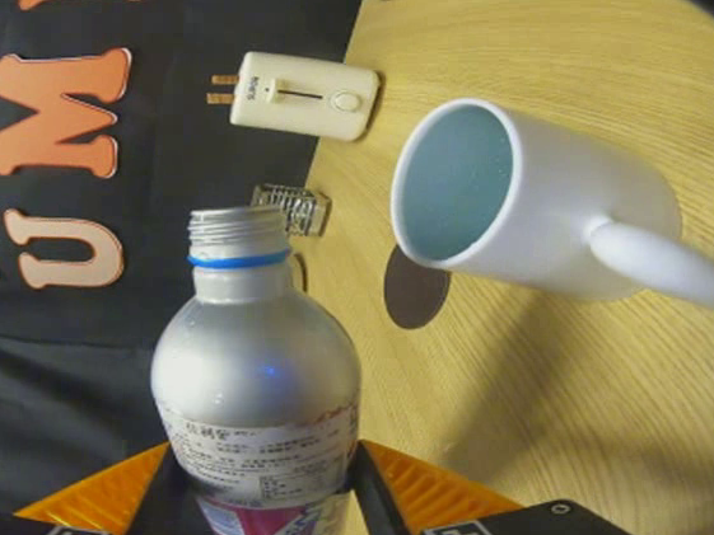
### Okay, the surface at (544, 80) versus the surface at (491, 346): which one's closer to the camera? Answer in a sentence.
Between the surface at (544, 80) and the surface at (491, 346), the one closer to the camera is the surface at (544, 80).

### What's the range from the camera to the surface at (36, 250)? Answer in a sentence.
From where the picture was taken, the surface at (36, 250) is about 881 millimetres away.

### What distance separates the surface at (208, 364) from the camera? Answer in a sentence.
From where the picture was taken, the surface at (208, 364) is about 93 millimetres away.

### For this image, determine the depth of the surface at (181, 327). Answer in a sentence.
The distance from the camera to the surface at (181, 327) is 100 millimetres.

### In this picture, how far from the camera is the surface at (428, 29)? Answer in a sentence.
The surface at (428, 29) appears at a camera distance of 324 millimetres.

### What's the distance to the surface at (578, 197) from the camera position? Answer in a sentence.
In this image, the depth of the surface at (578, 197) is roughly 126 millimetres.

